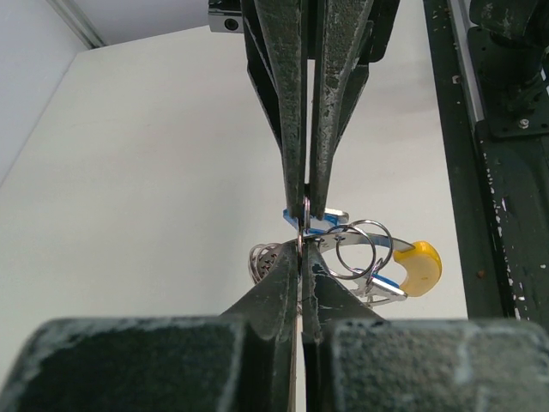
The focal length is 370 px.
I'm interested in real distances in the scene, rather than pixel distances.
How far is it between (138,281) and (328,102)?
1.369 feet

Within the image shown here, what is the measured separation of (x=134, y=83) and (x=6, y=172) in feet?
0.86

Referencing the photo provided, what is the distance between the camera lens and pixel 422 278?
0.17m

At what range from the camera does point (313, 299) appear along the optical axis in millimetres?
88

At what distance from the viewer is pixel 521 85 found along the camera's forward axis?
40.6 cm

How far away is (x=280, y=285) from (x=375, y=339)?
0.07 m

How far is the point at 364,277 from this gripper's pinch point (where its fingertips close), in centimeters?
2.9

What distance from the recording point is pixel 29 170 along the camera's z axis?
657 millimetres

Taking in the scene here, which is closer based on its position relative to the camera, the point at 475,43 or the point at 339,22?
the point at 339,22

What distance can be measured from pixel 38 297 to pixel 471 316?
523mm

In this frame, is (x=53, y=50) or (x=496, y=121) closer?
(x=496, y=121)

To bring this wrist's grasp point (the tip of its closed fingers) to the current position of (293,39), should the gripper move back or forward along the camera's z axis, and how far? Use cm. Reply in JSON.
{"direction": "back", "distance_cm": 3.9}

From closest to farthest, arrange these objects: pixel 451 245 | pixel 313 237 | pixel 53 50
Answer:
1. pixel 313 237
2. pixel 451 245
3. pixel 53 50

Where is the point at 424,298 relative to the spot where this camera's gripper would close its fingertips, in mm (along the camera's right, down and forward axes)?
(134, 71, 197)

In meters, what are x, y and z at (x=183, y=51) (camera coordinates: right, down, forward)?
(-0.167, -0.284, 0.698)

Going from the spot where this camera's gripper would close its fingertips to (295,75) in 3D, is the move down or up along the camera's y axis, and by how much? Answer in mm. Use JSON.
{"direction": "up", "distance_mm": 58}

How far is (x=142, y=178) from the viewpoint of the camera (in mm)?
560

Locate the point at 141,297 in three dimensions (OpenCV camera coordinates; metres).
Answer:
(-0.157, 0.109, 0.453)

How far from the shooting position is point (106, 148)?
62.3cm

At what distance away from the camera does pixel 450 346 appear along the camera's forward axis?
0.03m

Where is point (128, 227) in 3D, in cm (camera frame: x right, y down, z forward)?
(-19.7, 3.0, 51.9)

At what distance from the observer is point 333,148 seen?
12.0cm

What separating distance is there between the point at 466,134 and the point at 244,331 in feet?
1.55

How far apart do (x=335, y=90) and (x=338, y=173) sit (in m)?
0.34

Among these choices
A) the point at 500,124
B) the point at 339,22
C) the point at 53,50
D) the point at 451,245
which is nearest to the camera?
the point at 339,22

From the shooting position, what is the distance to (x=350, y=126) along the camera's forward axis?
1.588 feet
